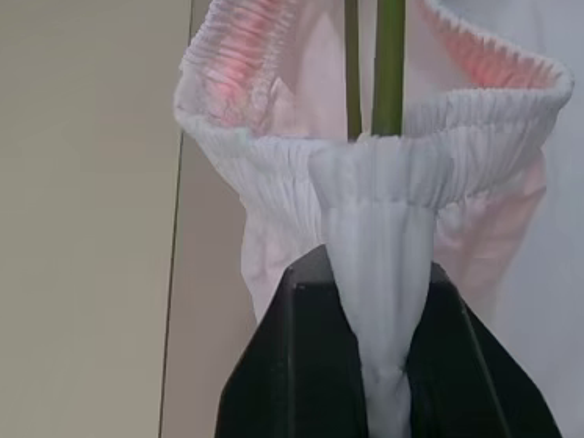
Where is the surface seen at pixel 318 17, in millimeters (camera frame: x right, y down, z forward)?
(7, -53, 165)

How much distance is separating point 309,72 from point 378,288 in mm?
105

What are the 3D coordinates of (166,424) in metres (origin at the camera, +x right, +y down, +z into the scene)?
(-0.060, 0.098, 0.292)

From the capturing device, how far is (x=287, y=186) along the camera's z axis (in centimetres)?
8.5

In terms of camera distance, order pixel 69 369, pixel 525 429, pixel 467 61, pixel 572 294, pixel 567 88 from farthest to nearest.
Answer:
1. pixel 69 369
2. pixel 572 294
3. pixel 467 61
4. pixel 567 88
5. pixel 525 429

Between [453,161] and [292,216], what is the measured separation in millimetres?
24

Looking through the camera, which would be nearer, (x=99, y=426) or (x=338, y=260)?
(x=338, y=260)

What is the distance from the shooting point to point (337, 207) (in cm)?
7.3

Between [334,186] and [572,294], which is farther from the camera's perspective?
[572,294]

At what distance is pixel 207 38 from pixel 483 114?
8.0 cm

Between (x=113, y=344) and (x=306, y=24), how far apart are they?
0.23 meters

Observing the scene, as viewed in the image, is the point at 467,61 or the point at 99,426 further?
the point at 99,426

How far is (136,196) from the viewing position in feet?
1.28

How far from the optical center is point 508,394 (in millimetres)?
62

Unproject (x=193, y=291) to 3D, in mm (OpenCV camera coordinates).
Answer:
(-53, 39, 331)

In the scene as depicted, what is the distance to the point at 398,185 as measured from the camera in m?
0.07

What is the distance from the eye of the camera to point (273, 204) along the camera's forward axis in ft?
0.30

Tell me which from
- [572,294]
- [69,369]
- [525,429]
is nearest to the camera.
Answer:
[525,429]

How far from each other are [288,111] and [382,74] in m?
0.07

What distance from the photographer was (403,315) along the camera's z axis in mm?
67

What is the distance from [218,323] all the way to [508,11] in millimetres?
235

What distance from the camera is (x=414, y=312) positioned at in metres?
0.07

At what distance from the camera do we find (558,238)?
26.6cm
